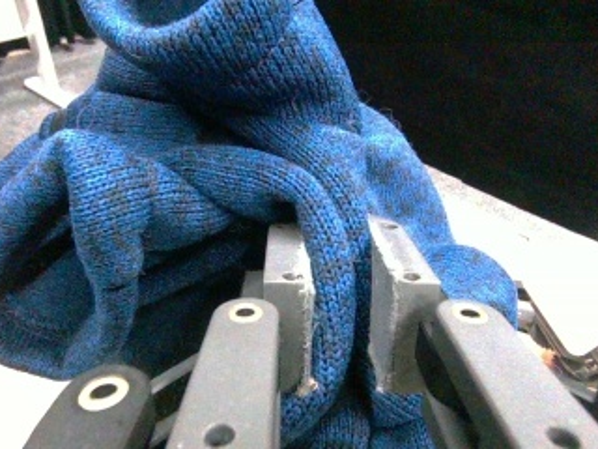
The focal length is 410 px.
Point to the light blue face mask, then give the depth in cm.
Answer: Not visible
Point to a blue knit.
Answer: (182, 159)
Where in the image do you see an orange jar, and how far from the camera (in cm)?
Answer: Not found
